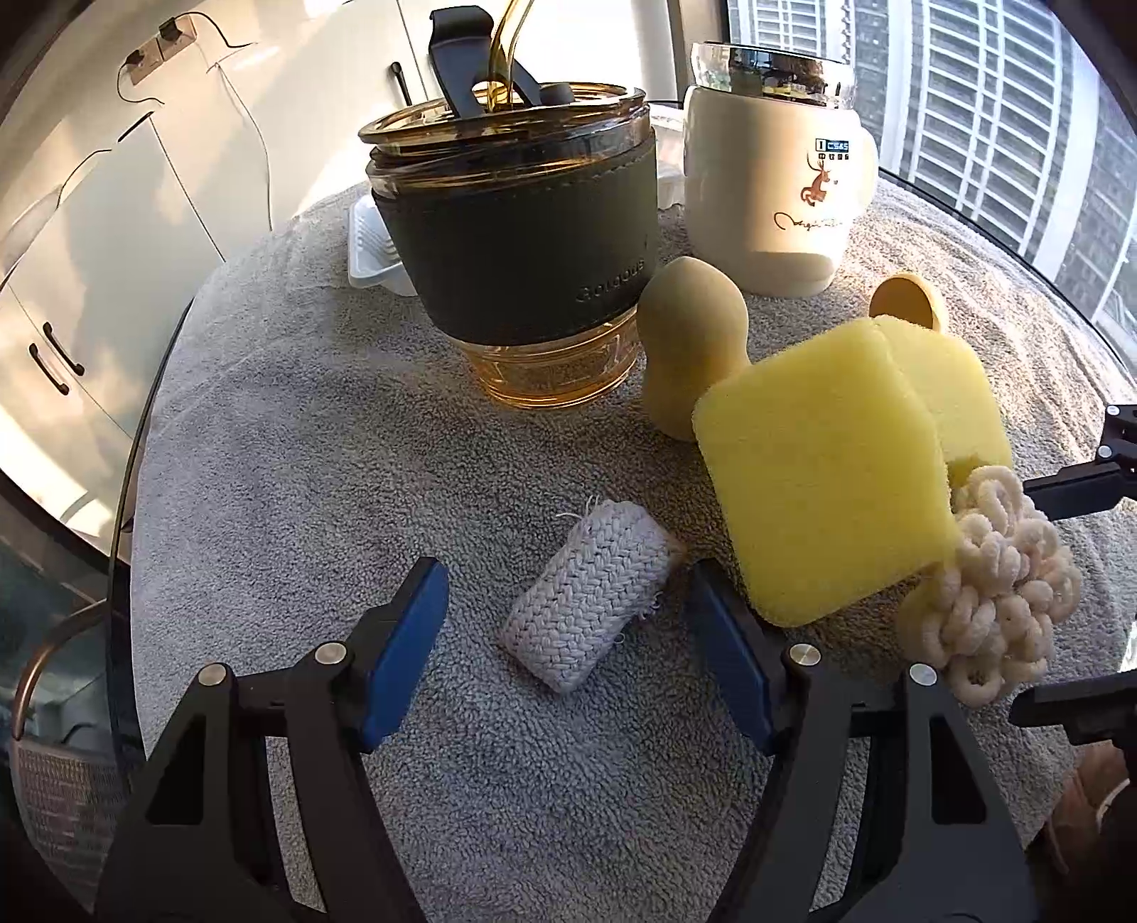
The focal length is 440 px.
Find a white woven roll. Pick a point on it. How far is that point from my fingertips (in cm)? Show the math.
Where the fingertips would meet: pixel (563, 567), depth ≈ 13.1 cm
White woven roll: pixel (617, 556), depth ≈ 10.6 cm
Forward = object depth − fingertip depth = 10.6 − 13.1 = -2.5 cm
Right of the fingertips ≈ 1.3 cm
Down from the fingertips ≈ -0.9 cm
Straight-line distance = √(forward² + right² + down²) = √((-2.5)² + 1.3² + (-0.9)²) = 3.0 cm
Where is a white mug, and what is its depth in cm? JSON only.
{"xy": [779, 161], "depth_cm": 13.0}
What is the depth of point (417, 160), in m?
0.08
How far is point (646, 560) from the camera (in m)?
0.11
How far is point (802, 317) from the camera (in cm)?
17.4
